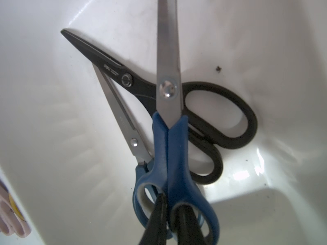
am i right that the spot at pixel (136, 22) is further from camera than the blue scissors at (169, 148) yes
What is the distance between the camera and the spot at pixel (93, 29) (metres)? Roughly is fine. Roughly 0.12 metres from the viewpoint.
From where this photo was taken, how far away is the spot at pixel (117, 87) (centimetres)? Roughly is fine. 13 centimetres, roughly.
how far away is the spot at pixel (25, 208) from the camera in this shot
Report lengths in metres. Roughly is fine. The spot at pixel (25, 208) sits about 0.10 metres away.
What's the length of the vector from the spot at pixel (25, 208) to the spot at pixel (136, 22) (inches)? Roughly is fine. Estimated: 6 inches.
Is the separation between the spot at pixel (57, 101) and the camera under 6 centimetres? no
